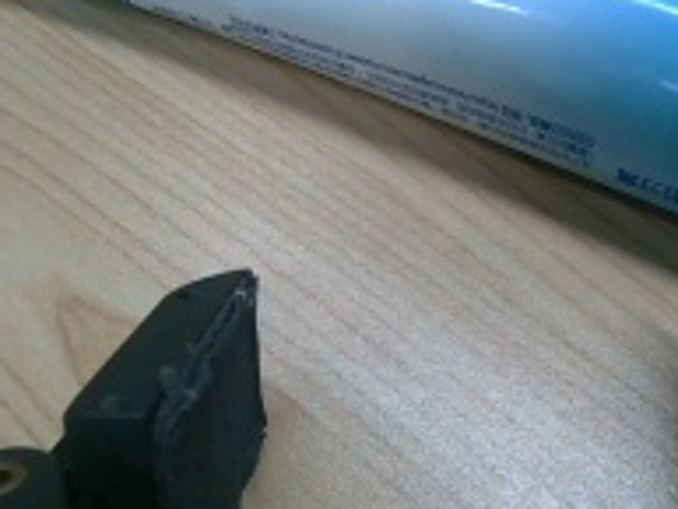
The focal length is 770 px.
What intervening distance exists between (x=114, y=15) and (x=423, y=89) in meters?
0.072

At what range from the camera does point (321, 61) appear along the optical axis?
13.1 centimetres

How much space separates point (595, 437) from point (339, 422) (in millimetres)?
36

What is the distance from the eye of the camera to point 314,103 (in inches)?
5.51

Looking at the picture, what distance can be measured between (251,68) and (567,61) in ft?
0.210

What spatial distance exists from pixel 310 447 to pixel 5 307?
0.178 feet

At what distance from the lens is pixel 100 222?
0.131 m

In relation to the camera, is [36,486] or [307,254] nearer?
[36,486]

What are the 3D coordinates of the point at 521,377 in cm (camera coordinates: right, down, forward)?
(2.6, 1.8, 10.8)

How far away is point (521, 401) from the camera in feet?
0.347

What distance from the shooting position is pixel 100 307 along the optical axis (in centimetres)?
12.3

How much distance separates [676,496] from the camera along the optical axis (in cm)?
9.6

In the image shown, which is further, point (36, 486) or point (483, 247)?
point (483, 247)

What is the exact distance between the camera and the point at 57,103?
14.7 cm

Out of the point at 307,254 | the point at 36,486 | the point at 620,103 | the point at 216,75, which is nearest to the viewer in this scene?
the point at 36,486

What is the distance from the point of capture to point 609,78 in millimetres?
102

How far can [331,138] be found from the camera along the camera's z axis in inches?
5.32

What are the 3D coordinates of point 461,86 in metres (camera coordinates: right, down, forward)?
(0.019, -0.025, 0.115)

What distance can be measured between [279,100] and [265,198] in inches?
0.86

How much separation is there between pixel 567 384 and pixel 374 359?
28 millimetres

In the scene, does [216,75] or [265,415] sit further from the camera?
[216,75]

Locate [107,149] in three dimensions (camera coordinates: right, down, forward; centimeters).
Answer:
(-4.0, -1.8, 14.0)

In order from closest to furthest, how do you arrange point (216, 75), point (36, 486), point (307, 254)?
point (36, 486), point (307, 254), point (216, 75)
